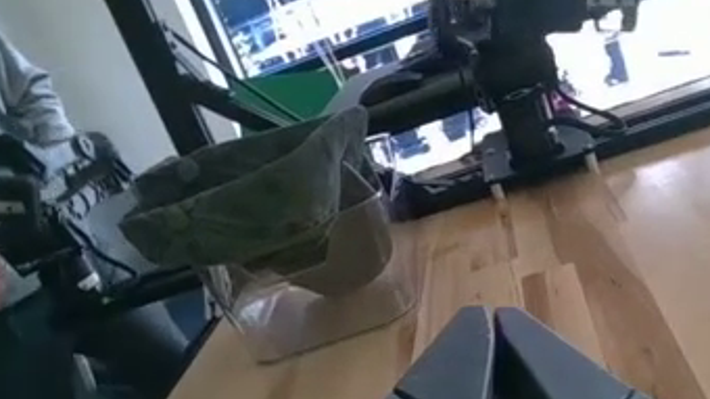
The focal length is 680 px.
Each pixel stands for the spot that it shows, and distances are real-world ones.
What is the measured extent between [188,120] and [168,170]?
28.5cm

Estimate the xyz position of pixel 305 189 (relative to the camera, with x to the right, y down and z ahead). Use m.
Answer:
(-0.033, -0.007, 0.486)

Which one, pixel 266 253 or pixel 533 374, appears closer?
pixel 533 374

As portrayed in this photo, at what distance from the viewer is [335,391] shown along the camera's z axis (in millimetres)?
502

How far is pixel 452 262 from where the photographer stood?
631 millimetres

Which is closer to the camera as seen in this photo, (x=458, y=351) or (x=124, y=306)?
(x=458, y=351)

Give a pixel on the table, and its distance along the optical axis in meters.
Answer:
[487,268], 0.592 meters

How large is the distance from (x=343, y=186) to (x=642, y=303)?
23.9cm

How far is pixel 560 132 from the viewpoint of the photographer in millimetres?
794

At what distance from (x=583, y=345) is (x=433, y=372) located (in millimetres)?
383

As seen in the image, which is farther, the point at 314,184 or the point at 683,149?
the point at 683,149

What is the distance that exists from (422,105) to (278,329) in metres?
0.738

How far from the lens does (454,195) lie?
0.787 meters

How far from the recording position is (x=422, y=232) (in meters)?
0.733

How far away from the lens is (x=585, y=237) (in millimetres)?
571

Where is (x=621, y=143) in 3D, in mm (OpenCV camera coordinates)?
(302, -64, 736)

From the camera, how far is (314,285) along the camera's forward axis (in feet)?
1.857

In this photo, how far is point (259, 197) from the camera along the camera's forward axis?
48.0 centimetres
